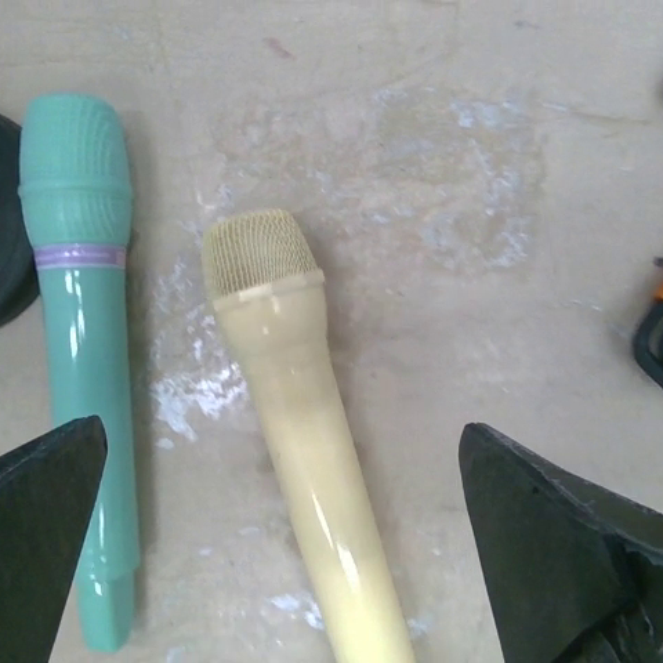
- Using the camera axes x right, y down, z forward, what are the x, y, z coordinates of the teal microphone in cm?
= (-9.2, -5.8, 23.4)
